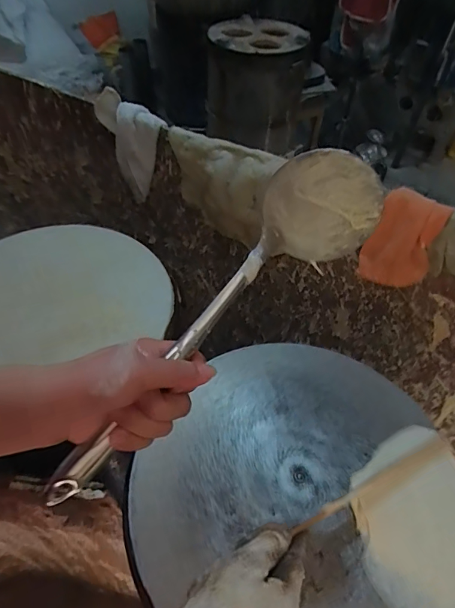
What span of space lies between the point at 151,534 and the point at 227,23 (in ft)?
5.88

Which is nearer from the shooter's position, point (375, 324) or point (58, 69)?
point (375, 324)

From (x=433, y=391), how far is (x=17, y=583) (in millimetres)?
1174

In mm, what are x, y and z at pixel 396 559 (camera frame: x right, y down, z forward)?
(177, 266, 440)

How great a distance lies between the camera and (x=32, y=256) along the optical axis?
2.326ft

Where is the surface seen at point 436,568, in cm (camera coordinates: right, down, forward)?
(21.5, 27.2, 43.4)

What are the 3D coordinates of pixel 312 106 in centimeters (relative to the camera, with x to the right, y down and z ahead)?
(37.1, -86.4, 184.1)

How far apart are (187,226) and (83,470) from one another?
65.6 cm

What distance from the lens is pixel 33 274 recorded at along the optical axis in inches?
27.29

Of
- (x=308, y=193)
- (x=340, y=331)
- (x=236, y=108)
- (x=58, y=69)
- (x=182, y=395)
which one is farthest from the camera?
(x=58, y=69)

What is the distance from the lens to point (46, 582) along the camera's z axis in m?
1.15

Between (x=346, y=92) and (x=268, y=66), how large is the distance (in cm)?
122.5

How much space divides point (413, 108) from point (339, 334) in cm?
222.0

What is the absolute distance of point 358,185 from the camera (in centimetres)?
33.5

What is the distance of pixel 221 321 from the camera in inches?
40.13

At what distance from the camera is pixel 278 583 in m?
0.35

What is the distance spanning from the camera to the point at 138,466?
1.639ft

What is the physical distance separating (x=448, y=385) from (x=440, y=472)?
0.35 meters

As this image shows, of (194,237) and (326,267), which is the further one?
(194,237)

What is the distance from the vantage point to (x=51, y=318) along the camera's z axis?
68.4 cm

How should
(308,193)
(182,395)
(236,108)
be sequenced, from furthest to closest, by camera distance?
(236,108), (308,193), (182,395)

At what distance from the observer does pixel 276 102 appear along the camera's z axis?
1478mm

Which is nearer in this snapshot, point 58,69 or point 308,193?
point 308,193
